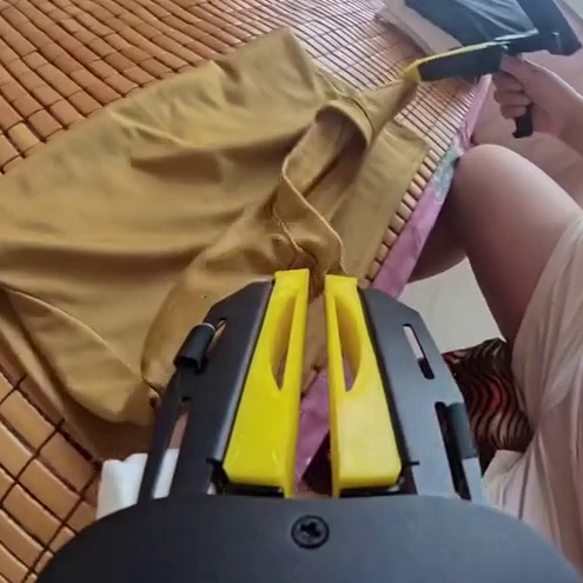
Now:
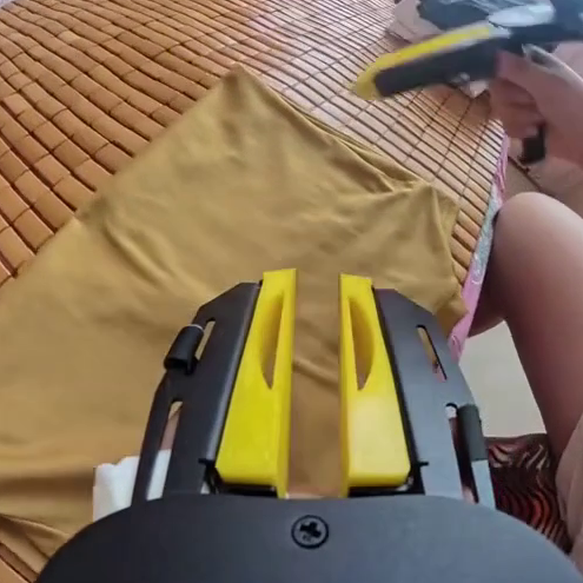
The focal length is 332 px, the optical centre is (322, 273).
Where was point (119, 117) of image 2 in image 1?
[159, 43]
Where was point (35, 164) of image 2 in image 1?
[89, 64]
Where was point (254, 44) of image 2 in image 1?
[267, 10]
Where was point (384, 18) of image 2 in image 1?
[375, 6]
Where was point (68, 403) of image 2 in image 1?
[103, 210]
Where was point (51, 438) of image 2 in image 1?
[80, 235]
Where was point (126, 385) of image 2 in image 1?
[154, 202]
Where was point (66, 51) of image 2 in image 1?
out of view
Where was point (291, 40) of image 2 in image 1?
[296, 12]
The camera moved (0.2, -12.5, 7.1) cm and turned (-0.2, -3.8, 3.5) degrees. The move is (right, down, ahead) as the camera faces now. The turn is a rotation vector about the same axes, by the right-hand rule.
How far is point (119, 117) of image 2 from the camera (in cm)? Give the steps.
Match in image 1: (159, 43)
Lens distortion: too large to triangulate
Depth by eye ~ 27.3 cm
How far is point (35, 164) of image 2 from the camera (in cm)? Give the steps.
Match in image 1: (89, 64)
Lens distortion: too large to triangulate
Depth by eye ~ 22.4 cm
